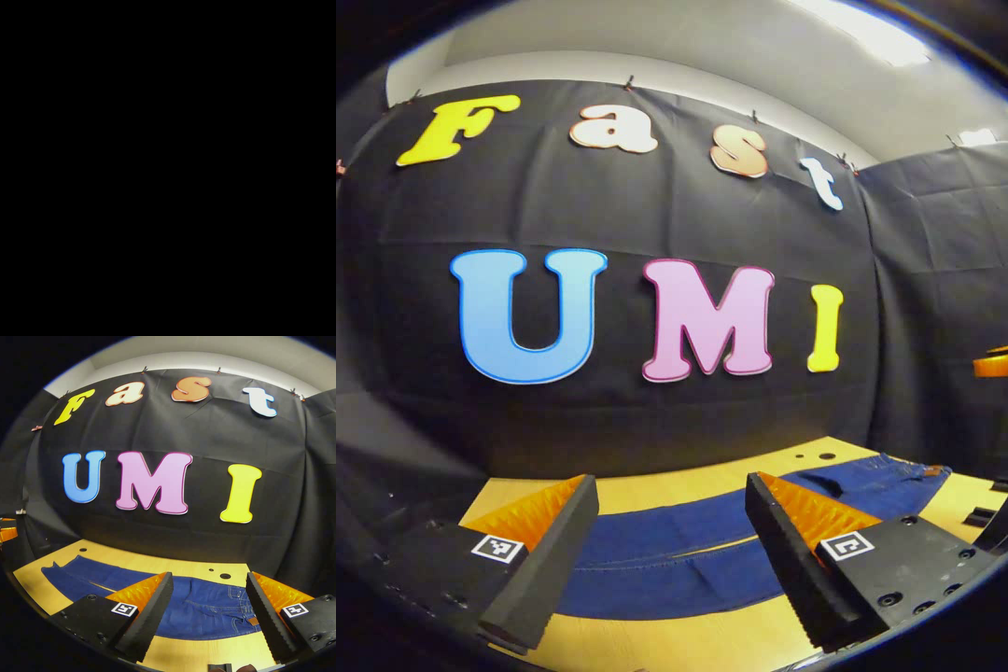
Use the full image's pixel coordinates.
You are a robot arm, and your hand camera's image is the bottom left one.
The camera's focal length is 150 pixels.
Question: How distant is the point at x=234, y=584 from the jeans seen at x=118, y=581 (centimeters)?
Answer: 50.8 cm

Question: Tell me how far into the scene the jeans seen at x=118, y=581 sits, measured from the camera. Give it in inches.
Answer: About 21.4 in from the camera.

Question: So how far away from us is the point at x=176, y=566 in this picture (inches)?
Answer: 27.6 in from the camera.

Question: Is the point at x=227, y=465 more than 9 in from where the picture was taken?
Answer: yes

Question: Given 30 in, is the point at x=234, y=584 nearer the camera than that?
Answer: yes

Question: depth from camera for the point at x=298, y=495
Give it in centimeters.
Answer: It's roughly 52.7 cm from the lens.

